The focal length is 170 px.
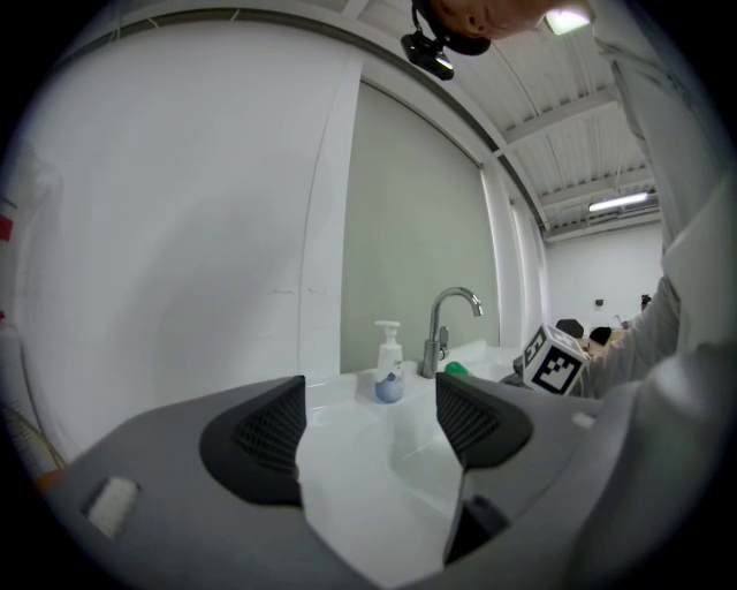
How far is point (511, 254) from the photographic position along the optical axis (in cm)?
127.4

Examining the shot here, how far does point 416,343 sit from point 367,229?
50.2 centimetres

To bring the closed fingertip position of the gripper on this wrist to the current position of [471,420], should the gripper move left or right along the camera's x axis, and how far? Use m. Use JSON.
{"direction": "right", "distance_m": 0.033}

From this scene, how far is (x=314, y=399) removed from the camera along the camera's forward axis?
1.011ft

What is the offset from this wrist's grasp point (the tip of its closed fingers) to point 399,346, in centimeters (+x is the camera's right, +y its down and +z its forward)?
(4.8, 5.9, 23.4)

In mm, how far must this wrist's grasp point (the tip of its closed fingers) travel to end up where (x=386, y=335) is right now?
239

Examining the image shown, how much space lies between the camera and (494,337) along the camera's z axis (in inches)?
47.62

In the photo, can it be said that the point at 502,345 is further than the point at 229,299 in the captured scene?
Yes

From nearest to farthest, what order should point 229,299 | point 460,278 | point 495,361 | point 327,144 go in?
point 229,299 < point 327,144 < point 495,361 < point 460,278

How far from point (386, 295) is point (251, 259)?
0.454 m

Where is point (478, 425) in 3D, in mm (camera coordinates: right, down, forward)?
(42, 52, 51)

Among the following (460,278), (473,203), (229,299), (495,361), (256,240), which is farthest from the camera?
(473,203)

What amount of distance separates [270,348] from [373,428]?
25.1cm

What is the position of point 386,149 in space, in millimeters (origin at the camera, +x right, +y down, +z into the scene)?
(72, -712, 720)

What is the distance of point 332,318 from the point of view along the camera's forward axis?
0.379 meters

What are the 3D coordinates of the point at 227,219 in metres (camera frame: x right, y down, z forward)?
(-0.291, -0.146, 0.274)

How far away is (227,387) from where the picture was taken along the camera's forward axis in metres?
0.250

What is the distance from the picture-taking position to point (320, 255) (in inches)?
14.82

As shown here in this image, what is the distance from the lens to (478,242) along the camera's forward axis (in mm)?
1154

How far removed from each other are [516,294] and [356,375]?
60.43 inches

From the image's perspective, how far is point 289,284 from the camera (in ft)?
1.104

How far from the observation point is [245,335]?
0.284 meters

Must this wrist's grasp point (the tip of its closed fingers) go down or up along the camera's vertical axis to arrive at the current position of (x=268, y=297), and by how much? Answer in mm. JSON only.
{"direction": "up", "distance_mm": 41}

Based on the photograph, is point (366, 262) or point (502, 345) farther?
point (502, 345)

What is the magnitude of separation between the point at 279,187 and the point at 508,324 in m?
1.746

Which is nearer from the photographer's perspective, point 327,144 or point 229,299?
point 229,299

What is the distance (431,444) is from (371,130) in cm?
123.5
